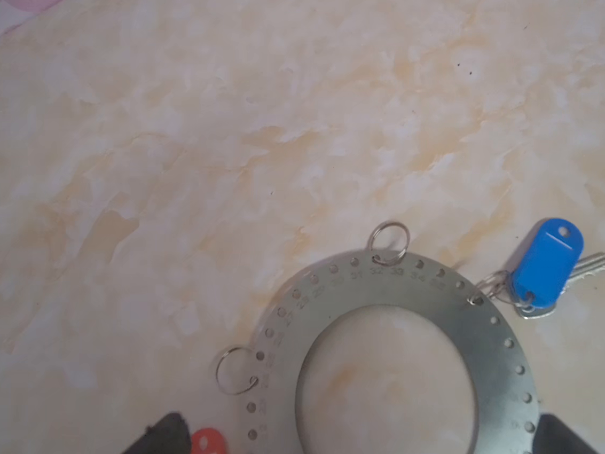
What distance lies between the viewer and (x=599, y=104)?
182mm

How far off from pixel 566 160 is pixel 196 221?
21.7 centimetres

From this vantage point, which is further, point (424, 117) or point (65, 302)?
point (65, 302)

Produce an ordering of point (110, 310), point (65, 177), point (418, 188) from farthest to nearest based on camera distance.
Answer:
point (65, 177) > point (110, 310) > point (418, 188)

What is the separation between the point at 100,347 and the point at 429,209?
199 millimetres

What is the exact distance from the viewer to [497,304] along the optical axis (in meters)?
0.167

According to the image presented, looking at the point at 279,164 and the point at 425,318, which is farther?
the point at 279,164

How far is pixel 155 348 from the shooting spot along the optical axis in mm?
213

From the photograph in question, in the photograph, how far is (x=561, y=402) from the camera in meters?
0.147

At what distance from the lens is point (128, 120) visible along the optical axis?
10.83 inches

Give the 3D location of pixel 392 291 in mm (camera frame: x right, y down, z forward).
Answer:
(48, 32, 184)

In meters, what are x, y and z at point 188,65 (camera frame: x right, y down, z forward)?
(-0.080, -0.109, 0.277)

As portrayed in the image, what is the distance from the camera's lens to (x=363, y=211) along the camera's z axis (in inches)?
8.00

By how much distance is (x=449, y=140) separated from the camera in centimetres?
20.2

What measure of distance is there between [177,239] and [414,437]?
167 millimetres

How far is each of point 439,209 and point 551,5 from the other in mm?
152

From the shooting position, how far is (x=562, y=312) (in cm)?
15.7

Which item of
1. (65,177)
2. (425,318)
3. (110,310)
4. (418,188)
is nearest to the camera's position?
(425,318)

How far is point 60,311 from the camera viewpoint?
0.238m

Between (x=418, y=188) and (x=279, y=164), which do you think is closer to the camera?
(x=418, y=188)

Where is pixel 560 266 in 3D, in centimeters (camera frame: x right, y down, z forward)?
(12.6, 1.8, 15.8)

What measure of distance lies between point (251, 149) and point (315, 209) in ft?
0.195

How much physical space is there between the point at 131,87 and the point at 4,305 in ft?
0.511
